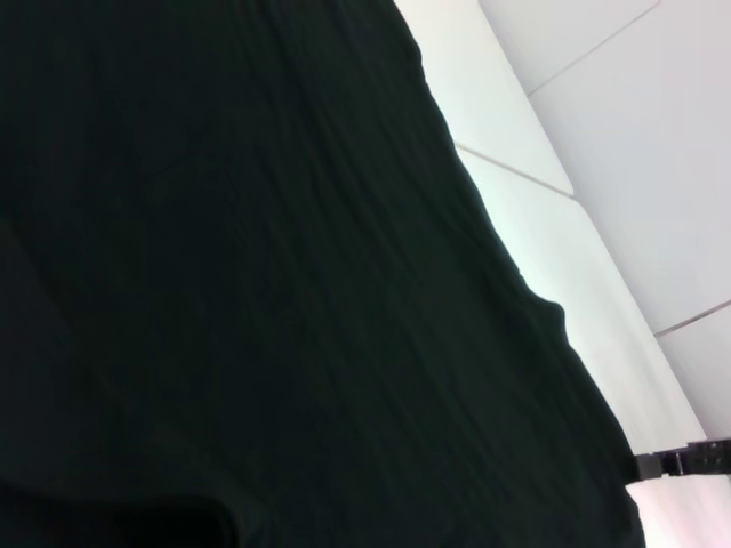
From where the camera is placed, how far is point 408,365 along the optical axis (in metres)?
0.391

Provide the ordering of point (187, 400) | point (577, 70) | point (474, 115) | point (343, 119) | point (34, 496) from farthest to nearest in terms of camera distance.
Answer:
point (577, 70) → point (474, 115) → point (343, 119) → point (187, 400) → point (34, 496)

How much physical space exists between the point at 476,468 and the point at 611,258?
588 mm

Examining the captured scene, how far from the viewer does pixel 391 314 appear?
40.5cm

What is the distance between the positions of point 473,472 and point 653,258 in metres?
0.598

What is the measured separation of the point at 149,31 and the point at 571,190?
68.0 centimetres

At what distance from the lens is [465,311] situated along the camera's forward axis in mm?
481

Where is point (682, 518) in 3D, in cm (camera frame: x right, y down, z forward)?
(28.6, 21.3, 61.9)

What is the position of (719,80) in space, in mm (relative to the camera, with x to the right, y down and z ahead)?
(435, -238, 847)

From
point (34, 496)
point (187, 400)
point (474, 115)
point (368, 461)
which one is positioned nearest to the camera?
point (34, 496)

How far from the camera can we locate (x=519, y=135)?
0.848 meters

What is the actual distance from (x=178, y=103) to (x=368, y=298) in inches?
5.71

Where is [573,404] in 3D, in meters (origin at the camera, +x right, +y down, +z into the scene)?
(0.163, 0.096, 0.528)

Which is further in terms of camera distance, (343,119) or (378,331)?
(343,119)

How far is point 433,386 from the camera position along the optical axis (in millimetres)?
401

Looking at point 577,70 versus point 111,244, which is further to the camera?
point 577,70

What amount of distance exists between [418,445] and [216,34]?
26.2cm

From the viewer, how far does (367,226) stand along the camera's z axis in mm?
436

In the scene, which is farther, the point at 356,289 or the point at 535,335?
the point at 535,335

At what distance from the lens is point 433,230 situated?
509mm

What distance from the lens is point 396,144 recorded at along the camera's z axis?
0.534 meters

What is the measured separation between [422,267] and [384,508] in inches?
7.37

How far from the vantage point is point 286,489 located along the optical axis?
0.276 metres
